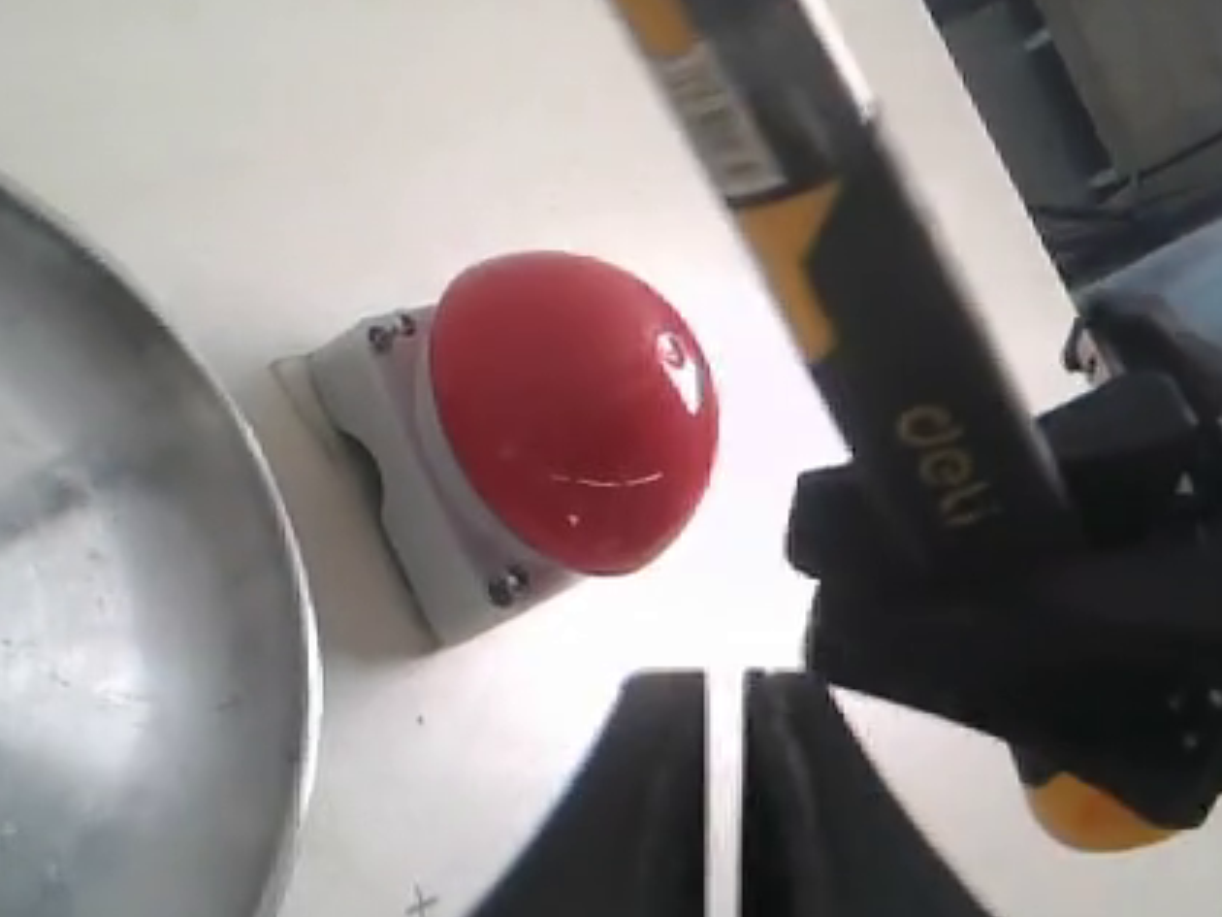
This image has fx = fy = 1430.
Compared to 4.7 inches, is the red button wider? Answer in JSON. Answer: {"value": false}
